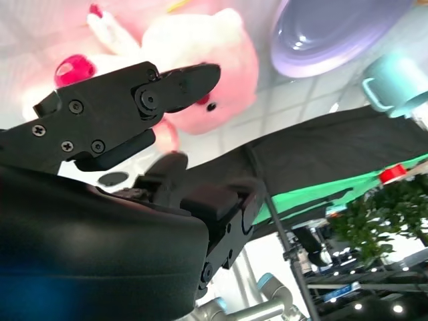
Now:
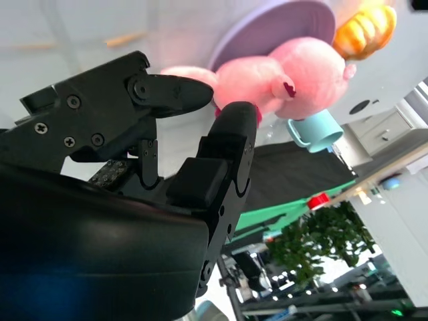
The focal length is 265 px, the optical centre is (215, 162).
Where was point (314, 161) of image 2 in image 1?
[387, 129]
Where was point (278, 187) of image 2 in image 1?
[345, 159]
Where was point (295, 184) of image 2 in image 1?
[364, 155]
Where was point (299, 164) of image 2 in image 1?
[369, 133]
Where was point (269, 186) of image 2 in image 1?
[334, 159]
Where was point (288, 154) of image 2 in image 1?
[355, 122]
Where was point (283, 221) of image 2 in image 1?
[349, 195]
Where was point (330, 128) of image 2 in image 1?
[418, 86]
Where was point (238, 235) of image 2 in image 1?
[299, 210]
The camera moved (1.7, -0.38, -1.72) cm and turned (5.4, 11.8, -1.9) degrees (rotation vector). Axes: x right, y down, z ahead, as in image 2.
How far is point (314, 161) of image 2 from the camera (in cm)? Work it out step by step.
Same point in image 1: (387, 129)
Lens distortion: small
With the camera's turn undone = (387, 129) rotated by (-5.4, -11.8, 1.9) degrees = (317, 161)
Disparity in x = 317 - 314 = 3 px, too small to triangulate
Depth ≈ 113.4 cm
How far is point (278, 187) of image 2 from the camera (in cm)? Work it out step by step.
Same point in image 1: (345, 159)
Lens distortion: small
With the camera's turn undone = (345, 159) rotated by (-5.4, -11.8, 1.9) degrees = (283, 187)
Disparity in x = 283 - 278 = 5 px, too small to triangulate
Depth ≈ 103.9 cm
